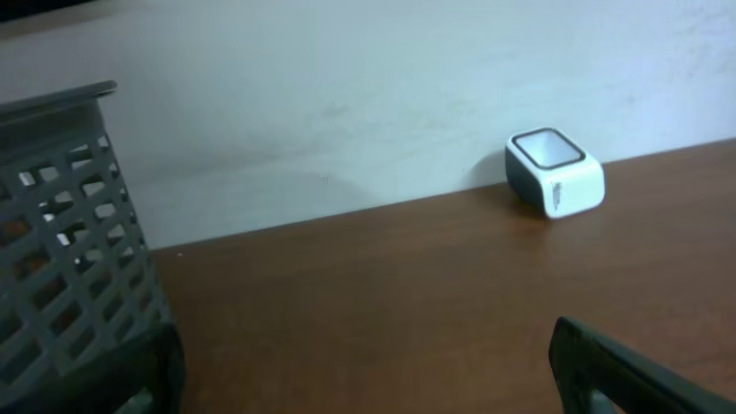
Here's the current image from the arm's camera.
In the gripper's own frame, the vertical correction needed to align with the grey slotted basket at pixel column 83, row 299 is 113 mm down.
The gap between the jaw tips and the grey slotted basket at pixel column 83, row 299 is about 286 mm.
